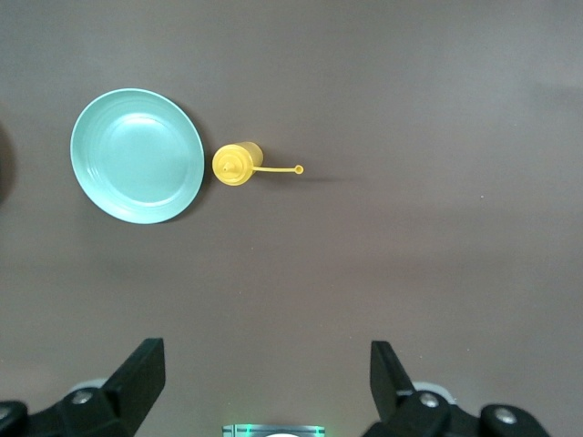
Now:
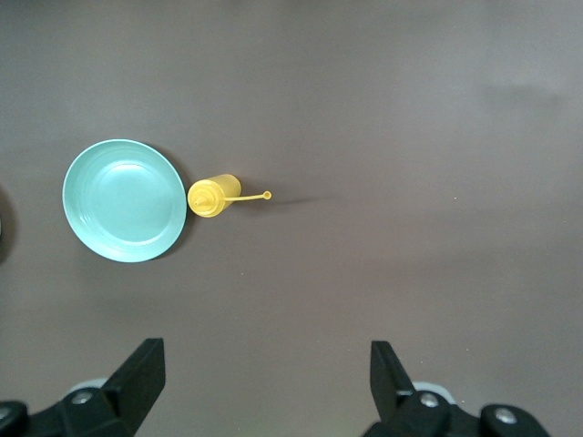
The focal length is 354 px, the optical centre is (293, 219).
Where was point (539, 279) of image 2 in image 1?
[551, 288]
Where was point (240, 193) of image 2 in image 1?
[262, 163]
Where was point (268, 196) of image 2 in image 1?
[299, 170]
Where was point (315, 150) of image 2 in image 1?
[346, 128]
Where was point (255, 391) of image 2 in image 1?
[250, 368]
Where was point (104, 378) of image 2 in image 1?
[96, 338]
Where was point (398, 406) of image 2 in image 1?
on the gripper
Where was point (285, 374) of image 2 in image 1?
[283, 354]
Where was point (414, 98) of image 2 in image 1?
[458, 86]
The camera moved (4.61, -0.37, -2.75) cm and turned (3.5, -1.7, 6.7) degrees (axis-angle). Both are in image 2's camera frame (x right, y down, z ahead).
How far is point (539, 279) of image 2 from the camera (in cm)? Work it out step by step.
Match in image 1: (551, 288)
Lens distortion: small
Corrected for the turn = (551, 288) rotated by (-3.5, 1.7, -6.7) degrees = (578, 280)
Parallax in x = 578 - 539 = 39 px
Pixels from centre = 578 - 293 = 285 px
Depth = (focal length · move right - pixels from centre · move ahead) / parallax = (354 · 4.61 - 285 · (-2.75)) / 39 = (1631.94 - (-783.75)) / 39 = 2415.69 / 39 = 61.9 cm
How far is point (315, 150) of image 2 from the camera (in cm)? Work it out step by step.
Match in image 1: (346, 128)
Lens distortion: small
Corrected for the turn = (346, 128) rotated by (-3.5, 1.7, -6.7) degrees = (346, 144)
Parallax in x = 346 - 315 = 31 px
Pixels from centre = 346 - 293 = 53 px
Depth = (focal length · move right - pixels from centre · move ahead) / parallax = (354 · 4.61 - 53 · (-2.75)) / 31 = (1631.94 - (-145.75)) / 31 = 1777.69 / 31 = 57.3 cm
